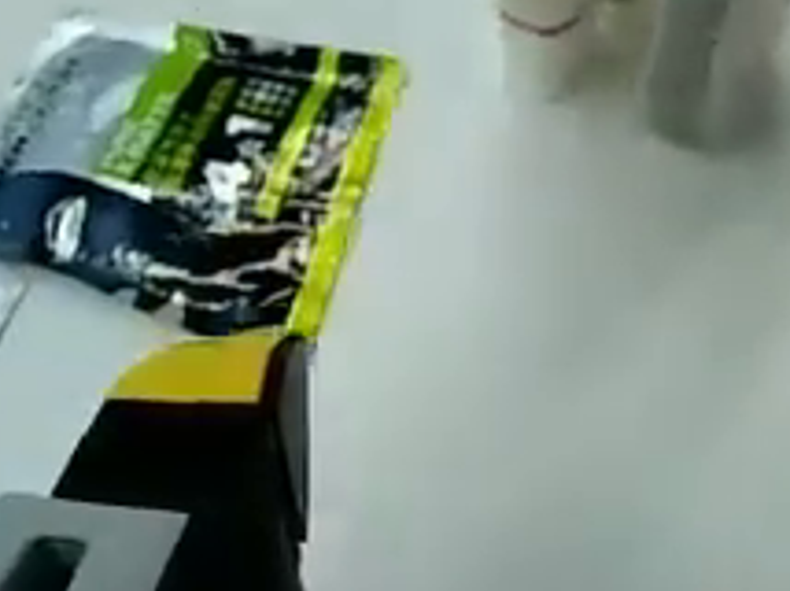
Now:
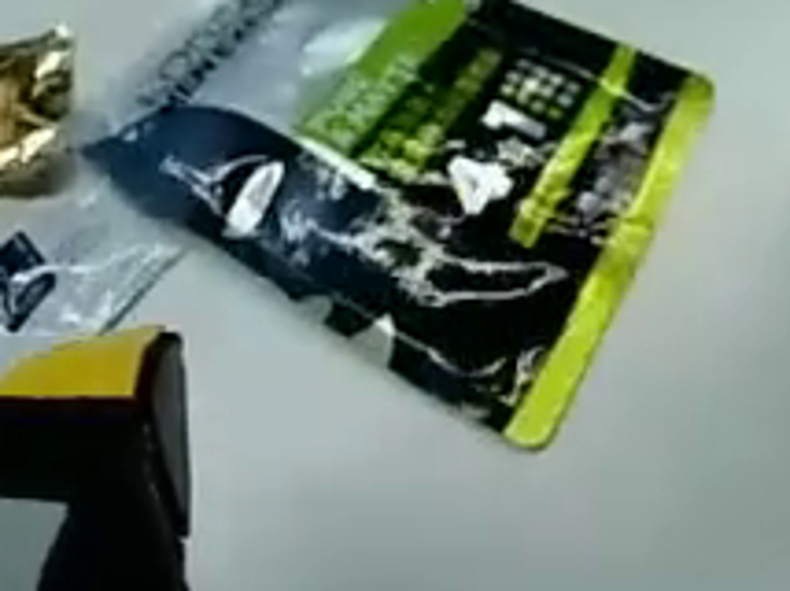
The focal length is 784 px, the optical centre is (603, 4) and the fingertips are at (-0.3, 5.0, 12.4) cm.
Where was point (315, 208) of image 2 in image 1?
[114, 226]
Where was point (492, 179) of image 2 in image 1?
[236, 172]
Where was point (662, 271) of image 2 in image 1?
[381, 217]
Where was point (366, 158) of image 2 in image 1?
[144, 180]
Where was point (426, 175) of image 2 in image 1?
[189, 181]
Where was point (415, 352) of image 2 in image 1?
[201, 313]
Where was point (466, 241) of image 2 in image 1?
[225, 224]
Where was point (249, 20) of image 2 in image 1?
[46, 99]
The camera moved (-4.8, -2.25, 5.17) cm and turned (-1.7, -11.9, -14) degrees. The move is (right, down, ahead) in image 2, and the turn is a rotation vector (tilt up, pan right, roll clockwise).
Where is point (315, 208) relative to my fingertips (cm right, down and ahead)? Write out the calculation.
Same point in image 1: (114, 226)
Lens distortion: large, but it mostly cancels out here
Corrected for the turn = (114, 226) rotated by (1.7, 11.9, 14) degrees = (287, 87)
Parallax in y = 87 - 208 = -121 px
Pixels from centre = 87 - 4 = 83 px
Depth = (focal length * move down - pixels from centre * move ahead) / parallax = (784 * (-2.25) - 83 * 5.17) / (-121) = (-1764 - 429.11) / (-121) = -2193.11 / (-121) = 18.1 cm
Right of the camera ~ -7.2 cm
Down from the camera ~ 5.1 cm
Offset = (right, down, depth) - fingertips = (-7.2, 5.1, 18.1) - (-0.3, 5.0, 12.4) = (-6.9, 0.1, 5.7) cm
If I closed now, would that point be between the fingertips? no
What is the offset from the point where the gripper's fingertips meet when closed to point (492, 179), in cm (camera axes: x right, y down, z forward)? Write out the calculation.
Same point in image 1: (236, 172)
Lens distortion: large, but it mostly cancels out here
Corrected for the turn = (236, 172) rotated by (1.7, 11.9, 14) degrees = (395, 69)
Parallax in y = 69 - 179 = -110 px
Pixels from centre = 69 - 4 = 65 px
Depth = (focal length * move down - pixels from centre * move ahead) / parallax = (784 * (-2.25) - 65 * 5.17) / (-110) = (-1764 - 336.05) / (-110) = -2100.05 / (-110) = 19.1 cm
Right of the camera = (x - centre x) * depth / focal length = (492 - 603) * 19.1 / 784 = -2.7 cm
Down from the camera = (y - centre y) * depth / focal length = (179 - 4) * 19.1 / 784 = 4.3 cm
Offset = (right, down, depth) - fingertips = (-2.7, 4.3, 19.1) - (-0.3, 5.0, 12.4) = (-2.4, -0.7, 6.7) cm
If I closed now, would that point be between the fingertips? no
